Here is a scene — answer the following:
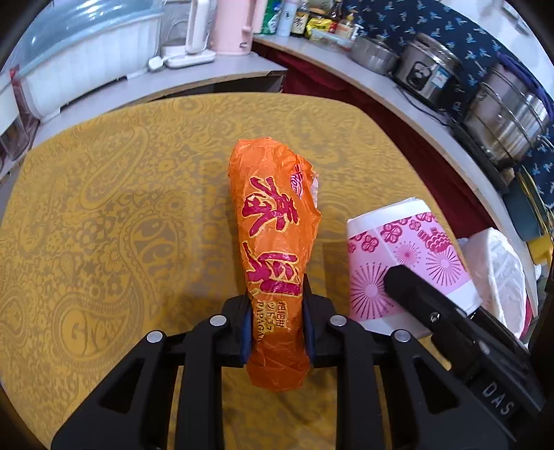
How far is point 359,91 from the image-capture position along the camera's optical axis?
0.444 m

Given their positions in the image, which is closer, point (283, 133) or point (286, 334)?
point (286, 334)

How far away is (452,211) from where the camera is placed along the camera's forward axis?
1.514ft

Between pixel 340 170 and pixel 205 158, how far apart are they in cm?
15.8

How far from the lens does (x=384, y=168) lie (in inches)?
10.85

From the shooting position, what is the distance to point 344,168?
24.9cm

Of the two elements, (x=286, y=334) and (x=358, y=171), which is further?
(x=358, y=171)

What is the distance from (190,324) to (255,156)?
4.81 inches

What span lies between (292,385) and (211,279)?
0.313 feet

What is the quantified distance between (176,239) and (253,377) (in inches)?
4.73

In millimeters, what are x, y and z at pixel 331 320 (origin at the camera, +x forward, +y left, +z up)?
(77, -21, -38)

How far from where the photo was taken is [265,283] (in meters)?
0.090

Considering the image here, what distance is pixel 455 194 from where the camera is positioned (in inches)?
16.37

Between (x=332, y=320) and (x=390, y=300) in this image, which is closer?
(x=332, y=320)

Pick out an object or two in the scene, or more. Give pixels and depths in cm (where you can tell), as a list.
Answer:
- white plastic bag (498, 273)
- rice cooker (427, 70): 43.7 cm
- yellow patterned tablecloth (121, 214): 15.7 cm
- paper cup (398, 256): 11.1 cm
- crumpled orange snack wrapper (273, 235): 10.0 cm

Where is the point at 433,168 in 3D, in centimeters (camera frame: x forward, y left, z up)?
(44.1, -41.3, 15.0)

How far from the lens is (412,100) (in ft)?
1.620

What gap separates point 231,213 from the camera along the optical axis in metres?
0.182
